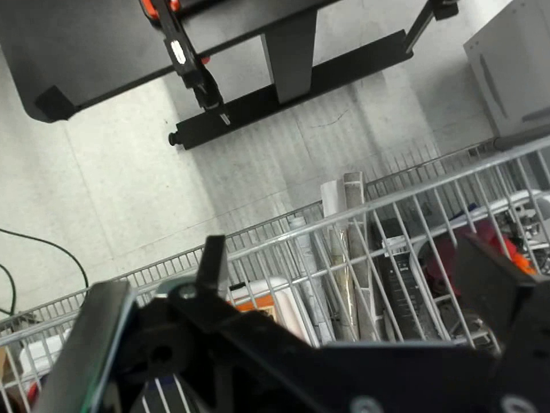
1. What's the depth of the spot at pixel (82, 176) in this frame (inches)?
46.6 in
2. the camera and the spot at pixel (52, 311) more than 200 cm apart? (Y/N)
N
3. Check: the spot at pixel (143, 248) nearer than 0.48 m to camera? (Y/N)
N
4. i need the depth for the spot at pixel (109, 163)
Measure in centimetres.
117.7 cm
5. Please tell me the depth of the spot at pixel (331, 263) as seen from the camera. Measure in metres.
0.993 m
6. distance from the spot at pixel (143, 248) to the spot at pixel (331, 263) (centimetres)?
53.5 cm
